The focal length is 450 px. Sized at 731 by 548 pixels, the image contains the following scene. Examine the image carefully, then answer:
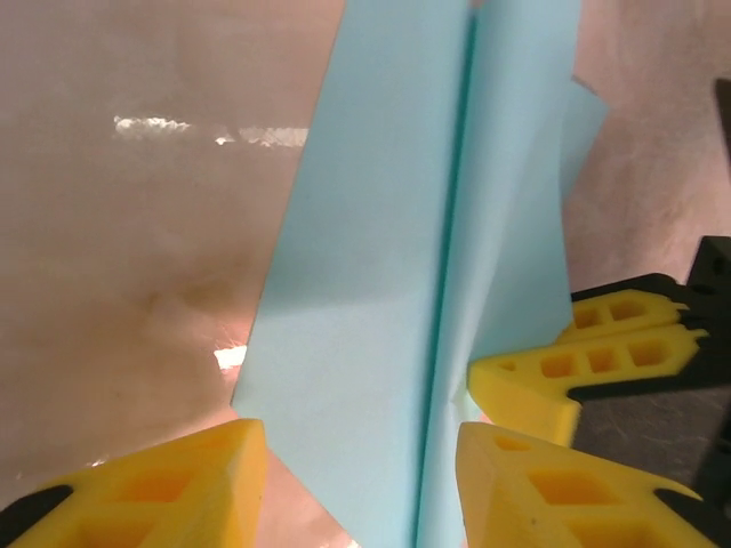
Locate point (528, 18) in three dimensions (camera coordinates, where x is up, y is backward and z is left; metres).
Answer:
(0.063, -0.108, -0.041)

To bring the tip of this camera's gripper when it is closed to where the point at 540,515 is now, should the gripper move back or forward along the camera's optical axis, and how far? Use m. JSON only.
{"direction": "back", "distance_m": 0.037}

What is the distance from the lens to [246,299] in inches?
3.72

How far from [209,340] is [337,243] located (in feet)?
0.114

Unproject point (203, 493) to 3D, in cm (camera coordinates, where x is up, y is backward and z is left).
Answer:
(-3.0, -6.2, 2.1)

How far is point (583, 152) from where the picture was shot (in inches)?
5.79

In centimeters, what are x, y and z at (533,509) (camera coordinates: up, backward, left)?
(-3.1, -5.9, -2.3)

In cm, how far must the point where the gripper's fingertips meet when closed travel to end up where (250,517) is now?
2.6

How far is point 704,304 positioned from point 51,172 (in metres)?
0.147

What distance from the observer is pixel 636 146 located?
166 millimetres

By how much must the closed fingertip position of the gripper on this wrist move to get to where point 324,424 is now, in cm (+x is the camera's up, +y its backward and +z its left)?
(-0.5, -2.8, 1.0)

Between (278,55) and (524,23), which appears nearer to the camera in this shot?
(278,55)

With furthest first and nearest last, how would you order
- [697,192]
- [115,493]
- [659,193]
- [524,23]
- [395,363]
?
[697,192] → [659,193] → [395,363] → [524,23] → [115,493]

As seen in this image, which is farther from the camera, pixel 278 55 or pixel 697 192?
pixel 697 192

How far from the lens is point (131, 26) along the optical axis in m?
0.067

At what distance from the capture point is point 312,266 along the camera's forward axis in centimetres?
10.1

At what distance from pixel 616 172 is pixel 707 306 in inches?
2.66

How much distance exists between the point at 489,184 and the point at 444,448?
86 mm

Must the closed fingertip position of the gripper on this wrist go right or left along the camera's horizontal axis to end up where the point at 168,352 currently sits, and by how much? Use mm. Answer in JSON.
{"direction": "left", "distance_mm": 38}

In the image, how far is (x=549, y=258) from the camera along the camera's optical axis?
0.463 feet

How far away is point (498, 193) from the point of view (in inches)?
4.80

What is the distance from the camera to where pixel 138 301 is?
3.23 inches

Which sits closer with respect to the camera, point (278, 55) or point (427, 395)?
point (278, 55)

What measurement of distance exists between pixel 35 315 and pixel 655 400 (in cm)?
12.2

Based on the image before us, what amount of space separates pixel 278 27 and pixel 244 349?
0.210ft

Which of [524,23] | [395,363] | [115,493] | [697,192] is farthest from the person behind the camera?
[697,192]

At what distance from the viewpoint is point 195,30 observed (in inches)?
2.83
